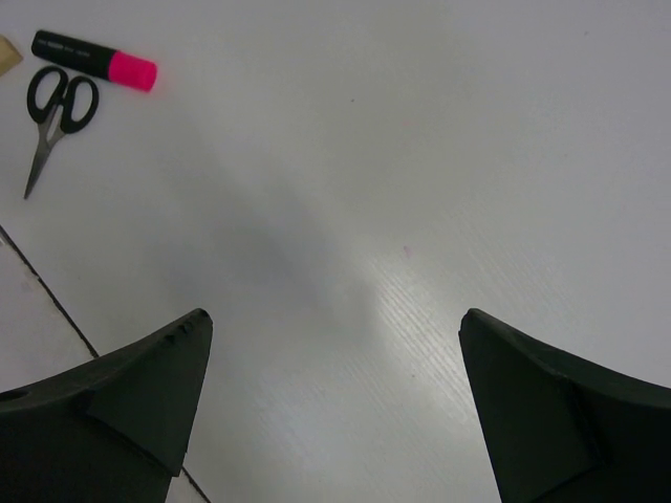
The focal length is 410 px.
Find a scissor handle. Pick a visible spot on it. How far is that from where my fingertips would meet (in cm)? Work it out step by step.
Where the fingertips would meet: pixel (335, 319), depth ≈ 14.9 cm
Scissor handle: pixel (40, 114), depth ≈ 35.0 cm
Forward = object depth - fingertip depth = 35.0 - 14.9 = 20.1 cm
Right of the fingertips ≈ -25.6 cm
Down from the fingertips ≈ -14.3 cm
Total distance = √(forward² + right² + down²) = √(20.1² + (-25.6)² + (-14.3)²) = 35.6 cm
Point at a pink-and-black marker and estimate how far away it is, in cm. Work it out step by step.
Location: (112, 65)
Opposite edges: (34, 41), (155, 78)
Size in pixels = √((155 - 34)² + (78 - 41)²) = 127 px
Real size ≈ 10.3 cm
Distance from the camera = focal length · real size / size in pixels = 410 · 10.3 / 127 = 33.3 cm
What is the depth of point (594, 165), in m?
0.358
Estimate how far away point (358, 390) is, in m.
0.346
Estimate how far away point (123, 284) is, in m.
0.348
